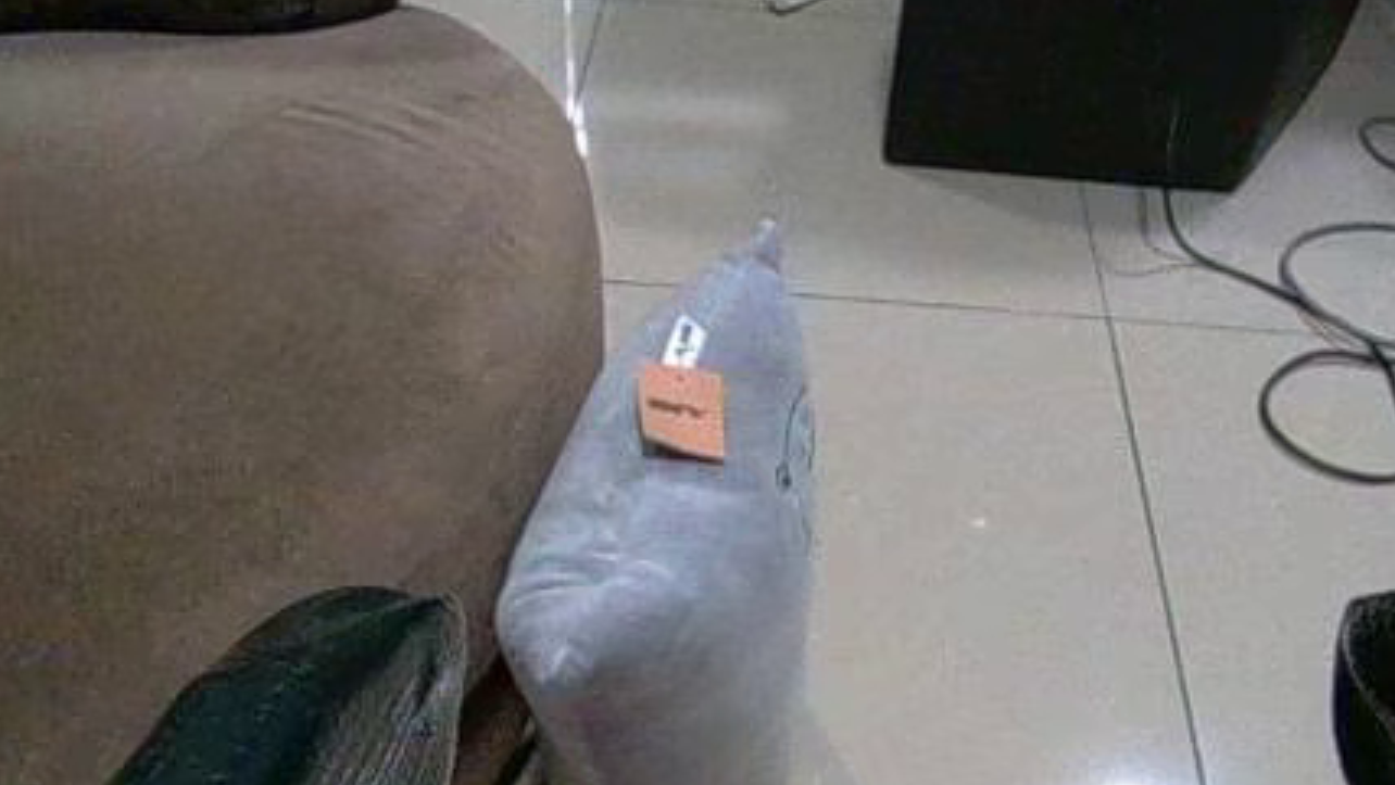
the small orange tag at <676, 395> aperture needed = 0.04 m
